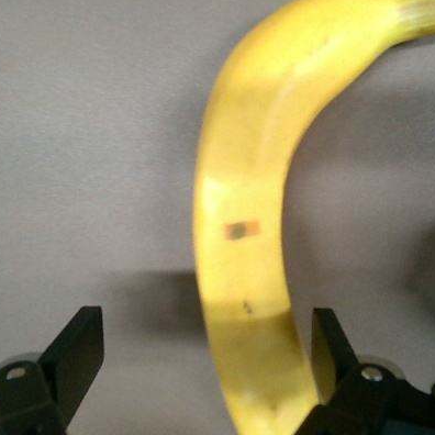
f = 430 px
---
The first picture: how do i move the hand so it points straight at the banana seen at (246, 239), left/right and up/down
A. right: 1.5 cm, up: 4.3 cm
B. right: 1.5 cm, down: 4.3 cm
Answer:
A
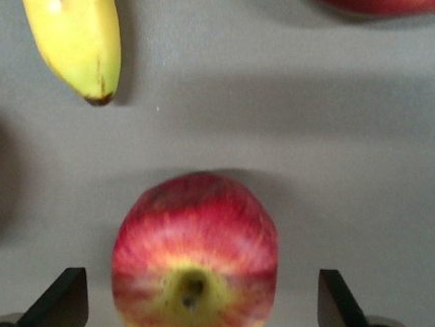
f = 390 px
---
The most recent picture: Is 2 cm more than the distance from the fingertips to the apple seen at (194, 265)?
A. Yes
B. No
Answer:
B
